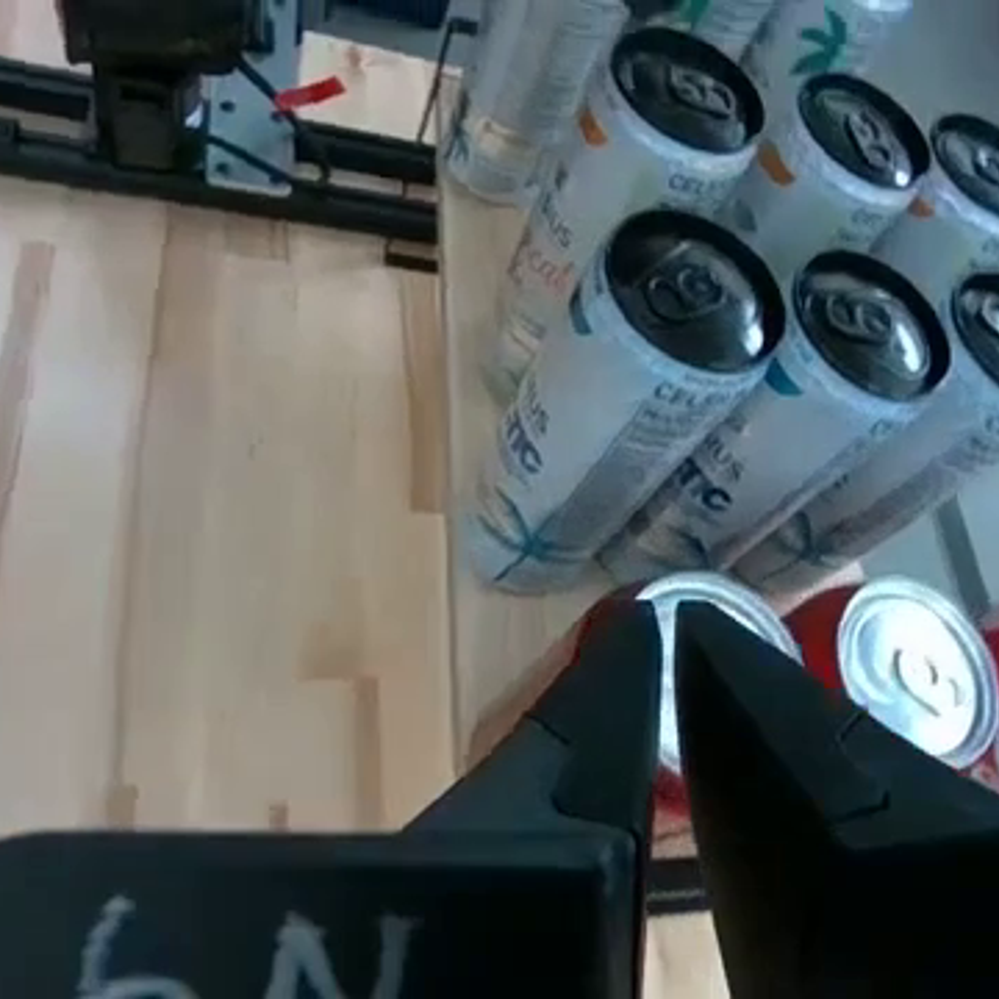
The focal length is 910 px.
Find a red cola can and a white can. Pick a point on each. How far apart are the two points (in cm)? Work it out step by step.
Red cola can: pixel (894, 650), depth ≈ 25.1 cm
White can: pixel (828, 190), depth ≈ 30.4 cm
Gap across the image ≈ 14.6 cm
Depth gap = 30.4 - 25.1 = 5.3 cm
Total distance = √(gap across the image² + depth gap²) = √(14.6² + 5.3²) = 15.5 cm
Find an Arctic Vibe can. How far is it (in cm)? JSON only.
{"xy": [858, 370], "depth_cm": 25.2}
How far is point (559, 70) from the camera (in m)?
0.381
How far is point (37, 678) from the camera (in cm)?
40.6
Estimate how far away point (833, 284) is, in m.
0.266
